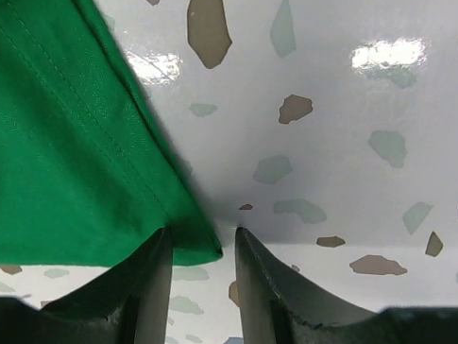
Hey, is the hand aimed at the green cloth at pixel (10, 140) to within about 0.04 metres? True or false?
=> False
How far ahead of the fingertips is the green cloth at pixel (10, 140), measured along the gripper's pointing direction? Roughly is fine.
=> 2 centimetres forward.
